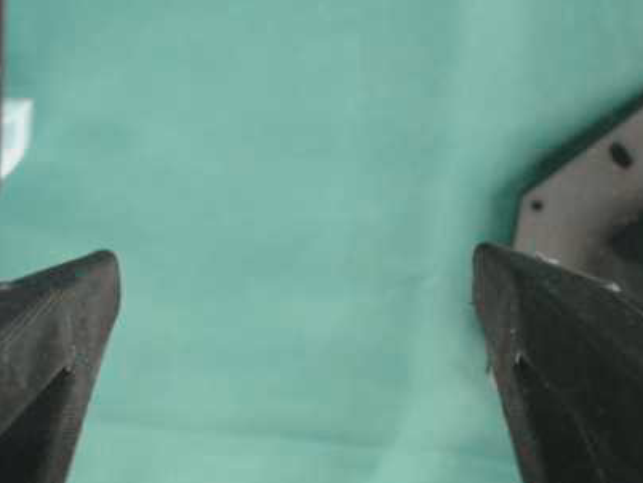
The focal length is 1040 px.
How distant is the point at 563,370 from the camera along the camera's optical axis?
4.59 inches

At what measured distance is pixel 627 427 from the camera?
0.099 metres

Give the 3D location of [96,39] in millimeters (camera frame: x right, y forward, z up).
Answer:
(-93, 429, 84)

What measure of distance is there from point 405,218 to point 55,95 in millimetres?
159

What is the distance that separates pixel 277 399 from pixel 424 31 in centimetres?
18.0

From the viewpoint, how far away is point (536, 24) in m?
0.431

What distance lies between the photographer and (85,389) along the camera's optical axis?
0.141 meters

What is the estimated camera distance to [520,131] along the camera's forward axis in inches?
17.51

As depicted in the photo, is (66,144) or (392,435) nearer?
(66,144)

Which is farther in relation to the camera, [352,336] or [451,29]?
[352,336]

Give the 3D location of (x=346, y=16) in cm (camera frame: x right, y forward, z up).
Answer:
(1.0, 42.9, 9.3)

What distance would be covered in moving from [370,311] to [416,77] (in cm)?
10.7

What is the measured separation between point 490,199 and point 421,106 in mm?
51

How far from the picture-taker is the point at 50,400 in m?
0.131

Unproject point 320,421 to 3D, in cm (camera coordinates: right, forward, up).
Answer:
(0.0, 48.7, -8.4)

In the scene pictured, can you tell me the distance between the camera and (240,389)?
0.481 meters

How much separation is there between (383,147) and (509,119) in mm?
55

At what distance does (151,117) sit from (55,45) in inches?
1.93

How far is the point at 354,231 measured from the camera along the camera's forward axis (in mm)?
458

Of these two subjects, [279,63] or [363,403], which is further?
[363,403]

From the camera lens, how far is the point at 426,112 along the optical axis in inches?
17.39
